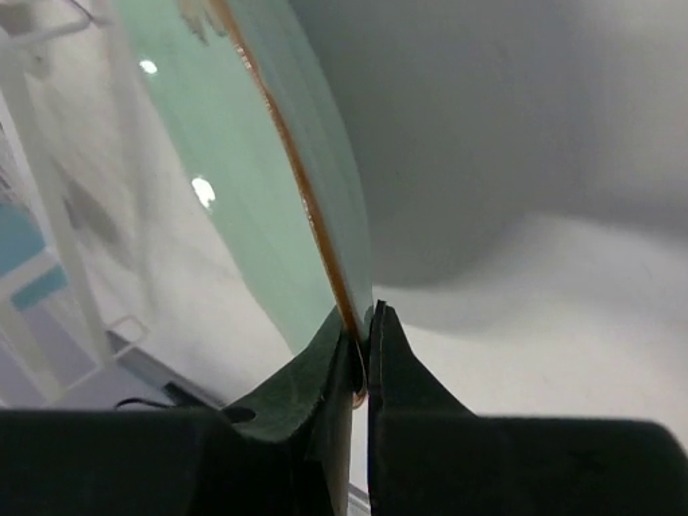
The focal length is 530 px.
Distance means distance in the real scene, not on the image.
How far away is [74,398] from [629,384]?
0.790 m

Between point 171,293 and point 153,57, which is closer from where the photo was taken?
point 153,57

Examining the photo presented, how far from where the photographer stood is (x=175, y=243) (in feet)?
1.236

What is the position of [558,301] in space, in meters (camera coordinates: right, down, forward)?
(0.070, 0.014, 0.169)

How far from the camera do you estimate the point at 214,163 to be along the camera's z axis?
24.5cm

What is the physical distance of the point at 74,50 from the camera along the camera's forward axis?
0.314 meters

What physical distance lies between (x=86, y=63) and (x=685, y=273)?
0.321 m

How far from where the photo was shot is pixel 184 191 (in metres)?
0.317

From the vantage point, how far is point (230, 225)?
26.0cm

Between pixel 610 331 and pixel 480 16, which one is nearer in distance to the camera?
pixel 480 16

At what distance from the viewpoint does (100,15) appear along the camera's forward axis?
0.890ft

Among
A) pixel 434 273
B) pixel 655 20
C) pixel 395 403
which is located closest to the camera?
pixel 395 403

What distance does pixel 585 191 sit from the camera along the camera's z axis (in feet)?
0.462

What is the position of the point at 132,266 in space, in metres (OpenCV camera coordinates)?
(-0.186, 0.008, 0.480)

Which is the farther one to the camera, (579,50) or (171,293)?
(171,293)

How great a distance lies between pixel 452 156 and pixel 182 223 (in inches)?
9.07

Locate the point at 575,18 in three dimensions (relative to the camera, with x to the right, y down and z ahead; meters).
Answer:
(0.054, -0.056, 0.119)

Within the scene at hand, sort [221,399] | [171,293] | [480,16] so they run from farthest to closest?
[221,399] > [171,293] > [480,16]

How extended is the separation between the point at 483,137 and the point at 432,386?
91 millimetres

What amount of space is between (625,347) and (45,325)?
0.763 meters

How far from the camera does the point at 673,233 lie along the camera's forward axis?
0.130 metres

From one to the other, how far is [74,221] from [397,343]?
0.500 m

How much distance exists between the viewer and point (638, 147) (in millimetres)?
124
